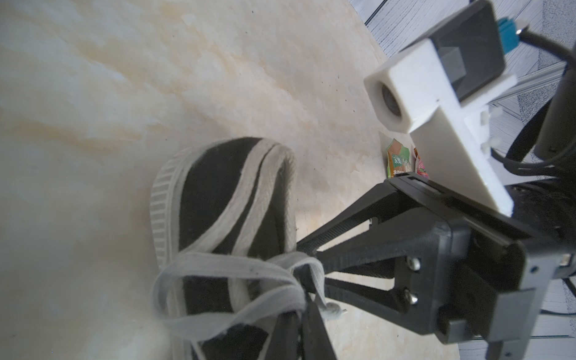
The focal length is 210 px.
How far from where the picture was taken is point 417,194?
114mm

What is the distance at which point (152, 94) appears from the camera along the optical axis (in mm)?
137

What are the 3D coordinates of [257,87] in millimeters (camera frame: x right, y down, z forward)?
(-28, -81, 199)

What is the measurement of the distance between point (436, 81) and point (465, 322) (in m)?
0.100

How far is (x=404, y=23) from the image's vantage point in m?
0.441

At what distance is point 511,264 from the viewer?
73 mm

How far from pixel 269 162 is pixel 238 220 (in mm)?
26

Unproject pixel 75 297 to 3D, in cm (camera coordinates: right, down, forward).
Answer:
(-10.1, 5.3, 9.9)

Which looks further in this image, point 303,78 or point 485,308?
point 303,78

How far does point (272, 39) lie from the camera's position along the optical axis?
22.6cm

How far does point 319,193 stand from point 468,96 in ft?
0.535

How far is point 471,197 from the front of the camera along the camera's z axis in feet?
0.314

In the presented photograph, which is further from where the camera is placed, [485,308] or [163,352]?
[163,352]

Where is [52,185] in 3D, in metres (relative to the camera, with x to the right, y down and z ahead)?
(-0.112, 0.003, 0.101)

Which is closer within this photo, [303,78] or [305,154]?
[305,154]

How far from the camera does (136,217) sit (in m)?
0.120

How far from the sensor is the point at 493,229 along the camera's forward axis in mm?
84

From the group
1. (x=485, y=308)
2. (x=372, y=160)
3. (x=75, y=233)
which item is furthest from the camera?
(x=372, y=160)

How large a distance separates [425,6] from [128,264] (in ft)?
1.941

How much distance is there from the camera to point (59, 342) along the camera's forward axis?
0.306 feet

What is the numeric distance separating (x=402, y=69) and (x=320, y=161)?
0.166m

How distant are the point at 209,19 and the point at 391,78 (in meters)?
0.164

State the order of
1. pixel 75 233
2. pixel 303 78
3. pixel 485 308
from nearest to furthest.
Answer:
pixel 485 308, pixel 75 233, pixel 303 78
